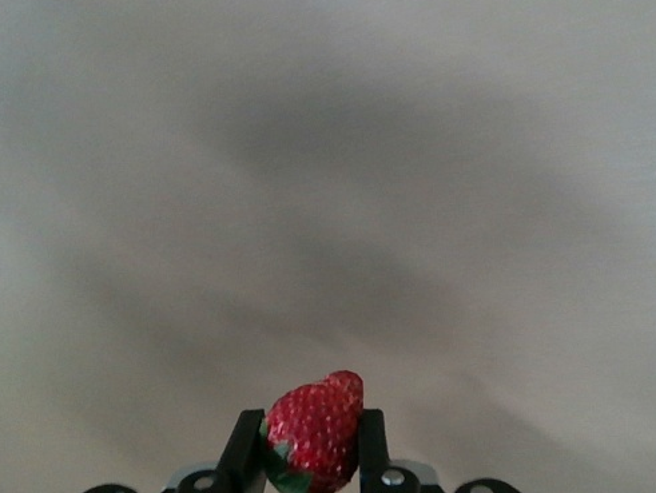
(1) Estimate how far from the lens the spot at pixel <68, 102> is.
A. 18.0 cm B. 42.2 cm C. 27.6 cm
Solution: C.
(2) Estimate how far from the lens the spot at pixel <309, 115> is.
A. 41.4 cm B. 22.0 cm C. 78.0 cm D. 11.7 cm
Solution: B.
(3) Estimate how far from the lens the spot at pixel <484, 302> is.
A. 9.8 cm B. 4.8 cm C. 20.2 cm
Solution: C.
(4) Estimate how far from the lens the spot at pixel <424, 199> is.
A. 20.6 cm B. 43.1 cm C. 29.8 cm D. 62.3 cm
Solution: A.
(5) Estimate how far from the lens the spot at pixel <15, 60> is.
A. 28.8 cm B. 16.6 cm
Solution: A.
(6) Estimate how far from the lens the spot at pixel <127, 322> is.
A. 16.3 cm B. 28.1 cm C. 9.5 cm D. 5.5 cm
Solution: B.
